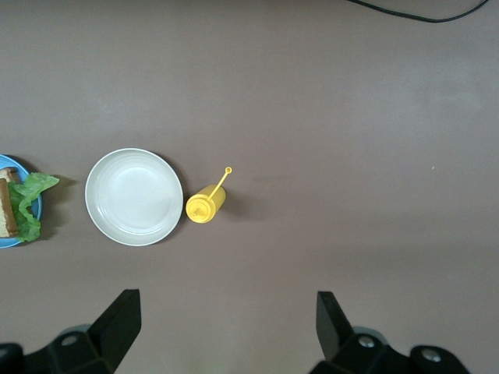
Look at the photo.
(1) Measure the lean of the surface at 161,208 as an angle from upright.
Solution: about 85 deg
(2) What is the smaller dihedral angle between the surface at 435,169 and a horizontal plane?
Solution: about 0 deg
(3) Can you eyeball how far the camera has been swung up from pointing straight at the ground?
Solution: about 8 deg
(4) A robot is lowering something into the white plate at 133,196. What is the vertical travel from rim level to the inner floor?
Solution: about 1.8 cm
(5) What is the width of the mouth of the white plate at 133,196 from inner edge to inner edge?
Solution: about 18.5 cm
